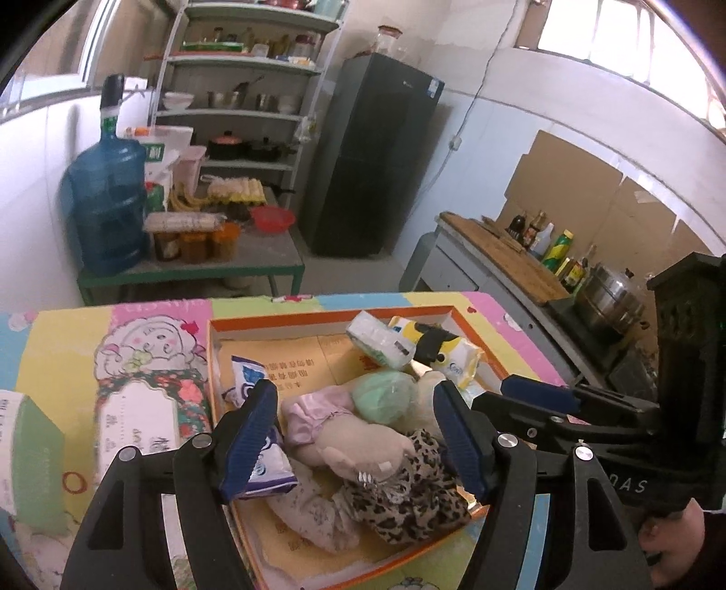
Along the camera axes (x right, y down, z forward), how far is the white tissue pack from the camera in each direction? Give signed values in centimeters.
(1.6, 2.5, 21.8)
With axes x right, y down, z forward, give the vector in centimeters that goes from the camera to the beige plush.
(0.3, 7.6, 14.4)
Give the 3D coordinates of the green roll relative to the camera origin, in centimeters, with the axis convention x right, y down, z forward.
(1.8, 5.8, 18.6)
